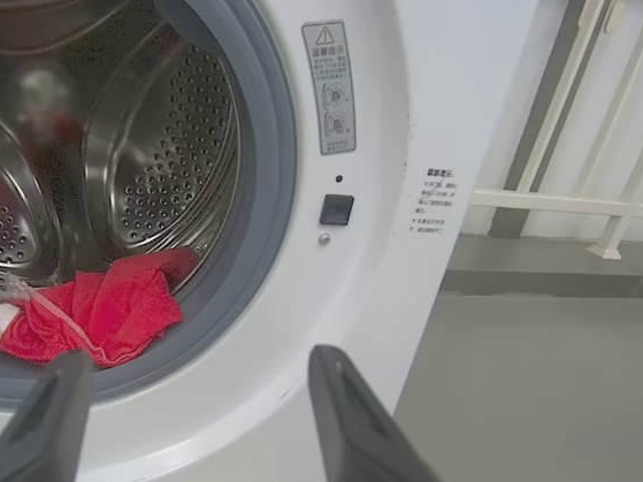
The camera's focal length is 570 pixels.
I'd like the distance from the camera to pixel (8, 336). 0.378 meters
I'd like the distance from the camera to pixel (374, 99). 0.369 meters
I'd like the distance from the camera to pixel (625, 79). 1.388 meters
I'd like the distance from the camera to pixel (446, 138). 0.384 meters
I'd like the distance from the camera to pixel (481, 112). 0.386 meters
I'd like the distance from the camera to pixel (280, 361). 0.430 meters
